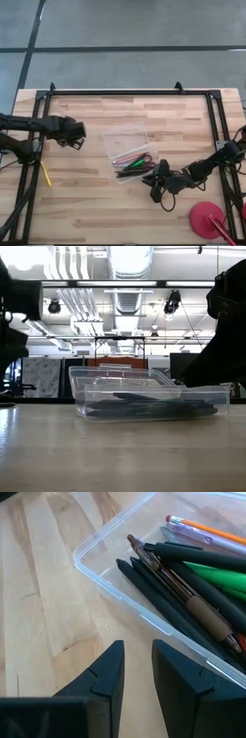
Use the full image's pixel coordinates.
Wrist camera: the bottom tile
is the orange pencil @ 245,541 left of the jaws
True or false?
false
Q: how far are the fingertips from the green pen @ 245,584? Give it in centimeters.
about 8.0 centimeters
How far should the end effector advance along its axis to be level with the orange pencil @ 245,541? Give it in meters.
about 0.086 meters
